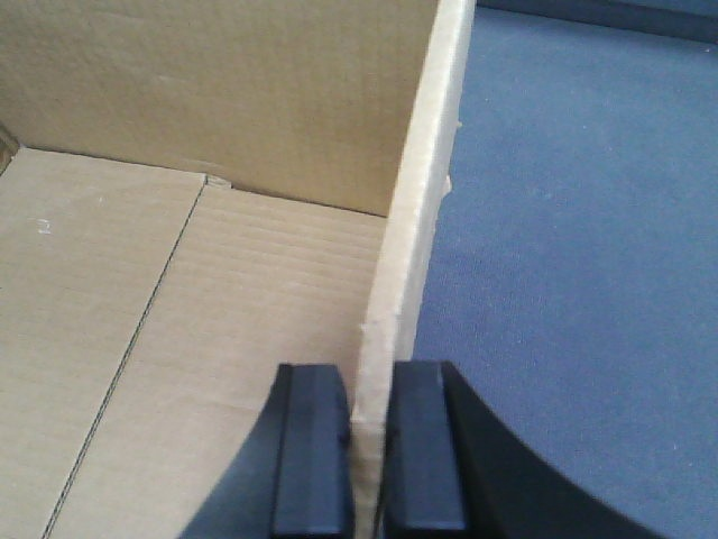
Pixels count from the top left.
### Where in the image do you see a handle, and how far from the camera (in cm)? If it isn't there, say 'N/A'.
N/A

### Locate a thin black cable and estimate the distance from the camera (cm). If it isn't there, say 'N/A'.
N/A

### Distance of the open carton floor @ x=168, y=337 from the lens? If it isn't there, say 'N/A'.
Around 31.7 cm.

